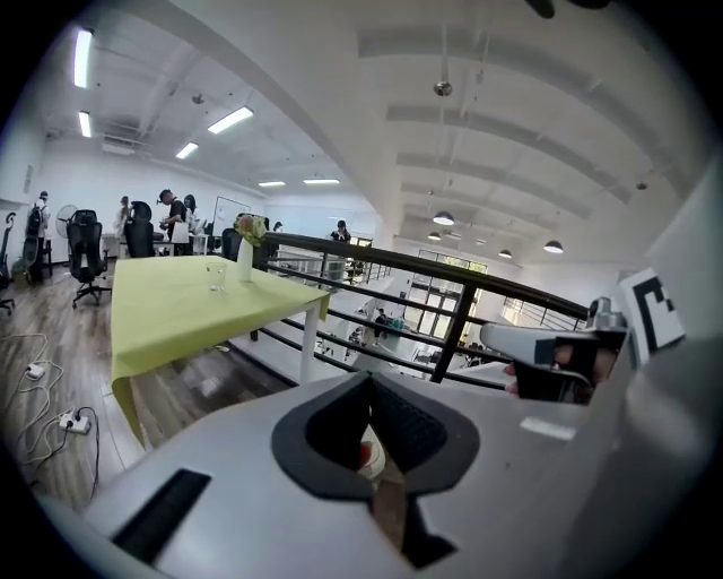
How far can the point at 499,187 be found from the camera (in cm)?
327.8

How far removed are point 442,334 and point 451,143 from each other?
21.701 feet

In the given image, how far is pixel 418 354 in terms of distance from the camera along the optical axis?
535.9cm

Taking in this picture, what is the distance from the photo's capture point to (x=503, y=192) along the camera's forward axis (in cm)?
341.9

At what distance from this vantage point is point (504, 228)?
15.730ft

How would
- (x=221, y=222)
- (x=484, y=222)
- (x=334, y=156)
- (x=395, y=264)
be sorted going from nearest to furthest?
(x=395, y=264), (x=334, y=156), (x=221, y=222), (x=484, y=222)

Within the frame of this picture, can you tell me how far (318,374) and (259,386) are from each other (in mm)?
418

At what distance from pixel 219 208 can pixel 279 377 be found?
418.2 centimetres

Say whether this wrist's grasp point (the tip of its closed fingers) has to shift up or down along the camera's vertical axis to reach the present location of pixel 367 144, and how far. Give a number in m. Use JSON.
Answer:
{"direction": "up", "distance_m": 2.381}

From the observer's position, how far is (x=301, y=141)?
3.391m

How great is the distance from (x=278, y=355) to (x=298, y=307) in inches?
32.56

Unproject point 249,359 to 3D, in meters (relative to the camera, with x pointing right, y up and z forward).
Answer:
(-0.898, -0.560, 1.152)

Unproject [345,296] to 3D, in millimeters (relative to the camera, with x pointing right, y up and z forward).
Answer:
(-341, -165, 3312)

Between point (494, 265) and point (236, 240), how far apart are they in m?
7.419

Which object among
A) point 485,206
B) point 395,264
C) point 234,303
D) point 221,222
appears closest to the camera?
point 234,303

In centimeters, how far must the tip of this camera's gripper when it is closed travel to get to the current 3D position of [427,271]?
75.8

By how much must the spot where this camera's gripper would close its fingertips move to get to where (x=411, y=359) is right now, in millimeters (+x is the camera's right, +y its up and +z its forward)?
(1553, -2193, 4975)

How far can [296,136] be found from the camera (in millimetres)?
3148

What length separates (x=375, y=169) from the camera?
293.2cm

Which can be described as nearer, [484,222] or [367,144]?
[367,144]

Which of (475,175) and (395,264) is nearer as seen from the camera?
(395,264)

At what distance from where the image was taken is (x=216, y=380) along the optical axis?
87.1 cm

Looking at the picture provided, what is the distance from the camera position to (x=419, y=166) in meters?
3.705

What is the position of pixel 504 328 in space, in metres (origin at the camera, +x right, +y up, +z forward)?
(0.131, -0.037, 0.129)

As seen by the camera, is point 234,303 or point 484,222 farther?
point 484,222

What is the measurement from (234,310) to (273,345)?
3.406 ft

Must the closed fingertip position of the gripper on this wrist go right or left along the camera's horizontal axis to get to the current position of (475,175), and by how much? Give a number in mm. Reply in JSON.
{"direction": "right", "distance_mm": 2750}
